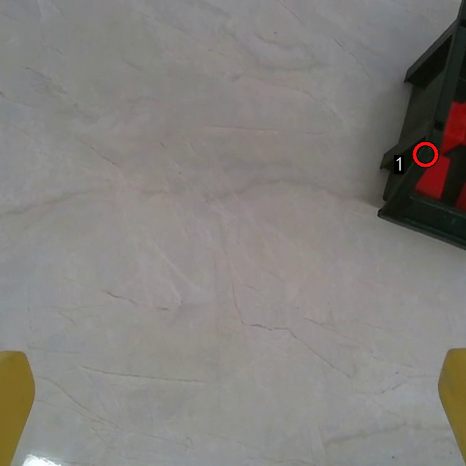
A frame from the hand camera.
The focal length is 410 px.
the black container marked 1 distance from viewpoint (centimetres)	27.5
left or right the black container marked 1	right
